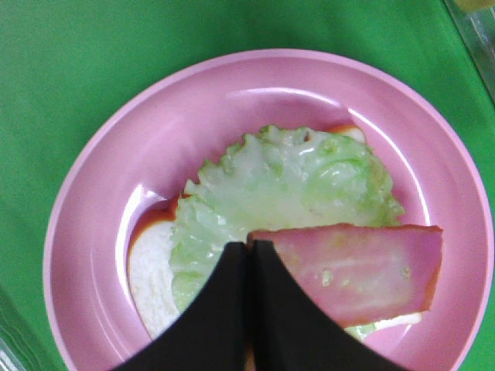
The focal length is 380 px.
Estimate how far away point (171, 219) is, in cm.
18.0
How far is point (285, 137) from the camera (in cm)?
17.6
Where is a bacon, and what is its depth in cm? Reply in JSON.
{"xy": [366, 274], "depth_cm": 14.2}
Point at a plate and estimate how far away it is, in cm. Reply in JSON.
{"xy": [151, 146], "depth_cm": 18.4}
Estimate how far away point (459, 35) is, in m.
0.204
